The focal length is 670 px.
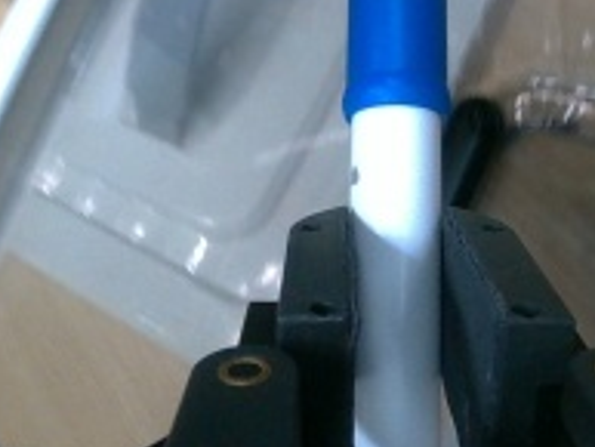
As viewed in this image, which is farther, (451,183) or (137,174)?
(137,174)

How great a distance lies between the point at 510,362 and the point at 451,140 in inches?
4.96

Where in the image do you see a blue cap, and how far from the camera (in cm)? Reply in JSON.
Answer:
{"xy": [396, 100], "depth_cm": 9.6}

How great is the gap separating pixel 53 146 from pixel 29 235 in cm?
3.4

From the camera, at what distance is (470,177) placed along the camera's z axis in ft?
0.604

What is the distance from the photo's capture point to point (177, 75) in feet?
0.741

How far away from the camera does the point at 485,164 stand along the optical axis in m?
0.186

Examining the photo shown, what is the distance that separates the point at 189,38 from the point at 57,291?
100 mm

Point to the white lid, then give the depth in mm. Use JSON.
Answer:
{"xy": [186, 23], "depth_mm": 212}

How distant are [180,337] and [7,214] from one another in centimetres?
8.8

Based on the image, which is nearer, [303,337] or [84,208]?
[303,337]

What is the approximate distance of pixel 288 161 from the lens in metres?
0.214

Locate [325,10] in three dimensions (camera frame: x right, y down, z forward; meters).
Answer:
(0.009, -0.069, 0.220)

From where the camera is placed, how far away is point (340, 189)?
8.07 inches

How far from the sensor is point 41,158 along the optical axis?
251 millimetres

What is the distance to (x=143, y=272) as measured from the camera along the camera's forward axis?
0.226m

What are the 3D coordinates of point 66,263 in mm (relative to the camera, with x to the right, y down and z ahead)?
(-81, 14, 238)

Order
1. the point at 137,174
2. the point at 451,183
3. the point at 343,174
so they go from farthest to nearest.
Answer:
the point at 137,174 > the point at 343,174 > the point at 451,183

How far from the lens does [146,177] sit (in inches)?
9.14
